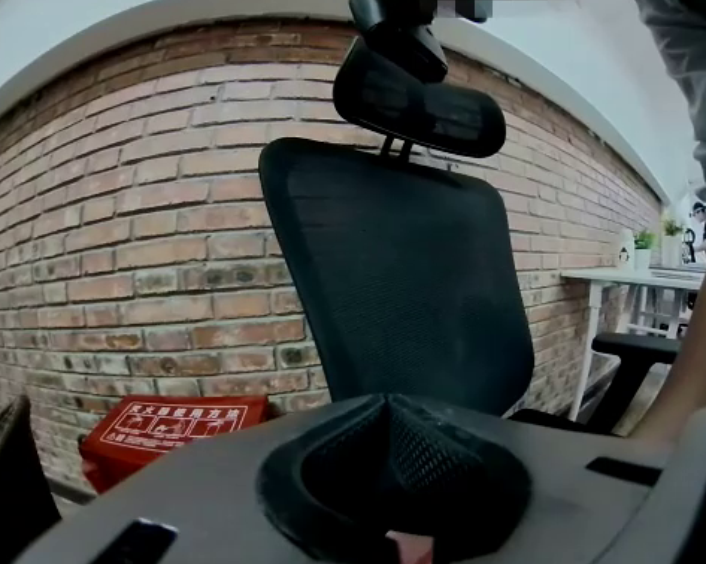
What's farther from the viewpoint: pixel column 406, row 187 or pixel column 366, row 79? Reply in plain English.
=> Of pixel column 406, row 187 and pixel column 366, row 79, the one farther from the camera is pixel column 406, row 187.
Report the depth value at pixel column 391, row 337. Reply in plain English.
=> The estimated depth of pixel column 391, row 337 from the camera is 302 mm.
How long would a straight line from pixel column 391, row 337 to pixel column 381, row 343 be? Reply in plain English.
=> As the crow flies, pixel column 391, row 337 to pixel column 381, row 343 is 19 mm.
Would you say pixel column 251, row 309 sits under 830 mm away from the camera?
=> yes
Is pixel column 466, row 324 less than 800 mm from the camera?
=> yes
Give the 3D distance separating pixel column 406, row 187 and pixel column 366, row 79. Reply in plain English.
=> Pixel column 406, row 187 and pixel column 366, row 79 sit about 191 mm from each other.
